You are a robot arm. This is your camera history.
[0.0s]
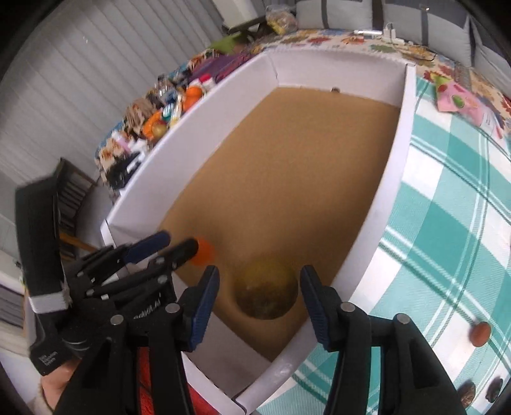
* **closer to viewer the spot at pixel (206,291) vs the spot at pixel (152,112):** the spot at pixel (206,291)
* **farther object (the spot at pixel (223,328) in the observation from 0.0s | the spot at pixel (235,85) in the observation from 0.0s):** the spot at pixel (235,85) in the observation from 0.0s
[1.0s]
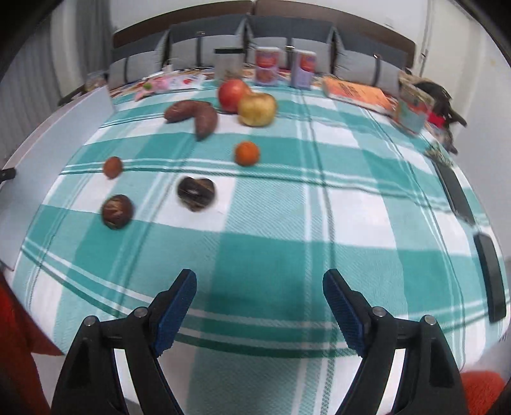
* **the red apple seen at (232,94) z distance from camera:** 28.8 centimetres
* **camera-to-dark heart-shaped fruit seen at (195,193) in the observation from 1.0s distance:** 17.3 centimetres
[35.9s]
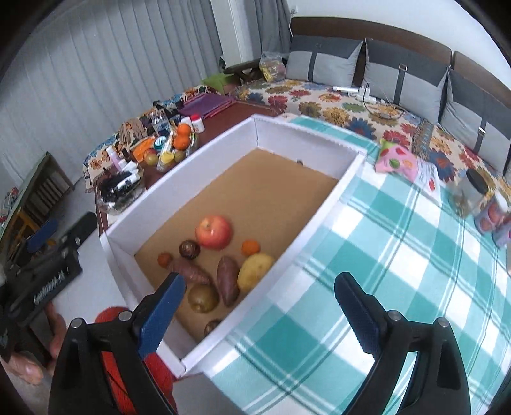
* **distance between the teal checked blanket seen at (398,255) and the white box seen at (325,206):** 19.9 centimetres
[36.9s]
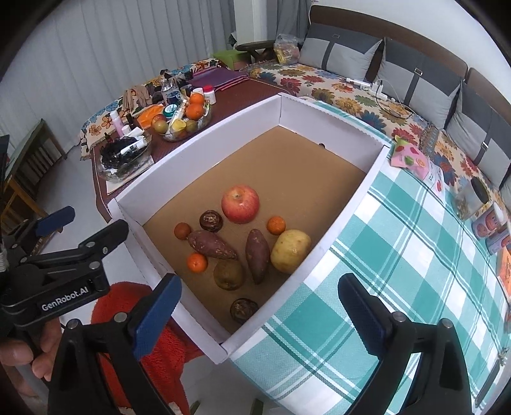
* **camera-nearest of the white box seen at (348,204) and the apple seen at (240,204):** the white box
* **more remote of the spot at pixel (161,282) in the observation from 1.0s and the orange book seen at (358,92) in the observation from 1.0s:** the orange book seen at (358,92) in the observation from 1.0s
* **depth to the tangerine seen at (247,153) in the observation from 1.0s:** 22.1 centimetres
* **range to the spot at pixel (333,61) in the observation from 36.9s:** 94.5 centimetres
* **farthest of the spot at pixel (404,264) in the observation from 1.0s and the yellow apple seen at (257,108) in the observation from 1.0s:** the yellow apple seen at (257,108) in the observation from 1.0s
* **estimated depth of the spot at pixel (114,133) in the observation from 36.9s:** 73.0 centimetres
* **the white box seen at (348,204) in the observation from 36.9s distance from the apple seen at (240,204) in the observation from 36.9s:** 17.0 centimetres
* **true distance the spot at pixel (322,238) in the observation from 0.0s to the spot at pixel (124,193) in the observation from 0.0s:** 28.7 centimetres
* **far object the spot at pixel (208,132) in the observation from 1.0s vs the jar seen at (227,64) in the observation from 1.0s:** the jar seen at (227,64) in the observation from 1.0s
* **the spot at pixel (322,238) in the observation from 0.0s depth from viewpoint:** 21.7 centimetres
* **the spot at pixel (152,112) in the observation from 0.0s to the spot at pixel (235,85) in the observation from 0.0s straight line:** 86.9 centimetres
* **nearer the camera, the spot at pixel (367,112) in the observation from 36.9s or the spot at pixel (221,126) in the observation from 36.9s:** the spot at pixel (221,126) in the observation from 36.9s
